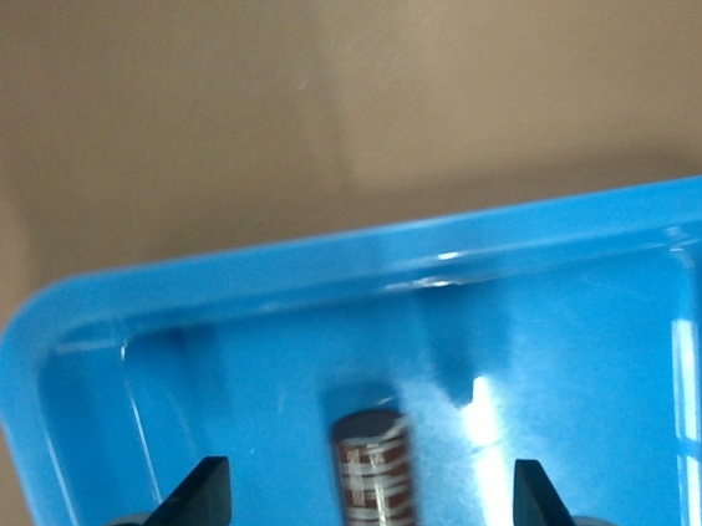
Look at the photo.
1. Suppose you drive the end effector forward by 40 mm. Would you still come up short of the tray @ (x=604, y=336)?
no
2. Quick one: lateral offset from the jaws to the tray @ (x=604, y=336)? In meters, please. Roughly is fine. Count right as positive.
0.09
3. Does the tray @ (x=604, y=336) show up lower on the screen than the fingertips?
no
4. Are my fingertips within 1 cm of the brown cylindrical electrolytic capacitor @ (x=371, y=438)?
no
